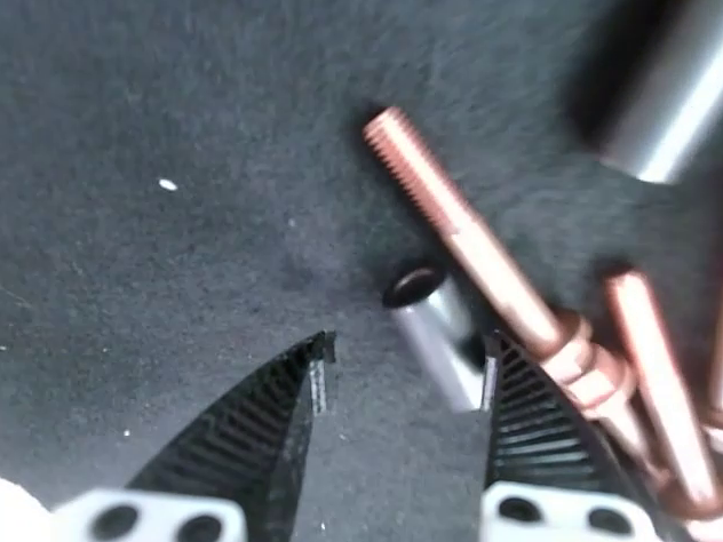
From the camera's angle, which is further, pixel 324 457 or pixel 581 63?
pixel 324 457

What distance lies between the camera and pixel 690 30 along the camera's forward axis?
103 millimetres

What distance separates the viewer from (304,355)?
0.121 m

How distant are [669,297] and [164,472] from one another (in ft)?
0.451

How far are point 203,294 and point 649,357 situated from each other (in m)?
0.124

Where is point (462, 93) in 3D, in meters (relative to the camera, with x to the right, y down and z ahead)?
(0.024, -0.041, 0.121)

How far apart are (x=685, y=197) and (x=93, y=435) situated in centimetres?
19.1

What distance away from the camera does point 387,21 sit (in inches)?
4.45

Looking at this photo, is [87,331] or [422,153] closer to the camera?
[422,153]

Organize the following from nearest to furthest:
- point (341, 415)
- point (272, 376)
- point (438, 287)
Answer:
point (272, 376) < point (438, 287) < point (341, 415)

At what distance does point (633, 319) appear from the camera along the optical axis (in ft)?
0.461

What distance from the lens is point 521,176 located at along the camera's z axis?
131 mm

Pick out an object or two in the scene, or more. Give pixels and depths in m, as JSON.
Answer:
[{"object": "grey sleeve", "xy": [436, 331], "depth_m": 0.139}, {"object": "copper bolt", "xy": [476, 263], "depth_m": 0.134}]

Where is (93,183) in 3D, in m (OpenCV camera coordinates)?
(-0.068, -0.022, 0.130)

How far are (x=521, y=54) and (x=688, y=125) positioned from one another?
0.125 feet

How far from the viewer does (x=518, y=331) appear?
145 mm

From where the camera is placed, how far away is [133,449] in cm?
17.5

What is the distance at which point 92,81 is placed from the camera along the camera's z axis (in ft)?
0.390
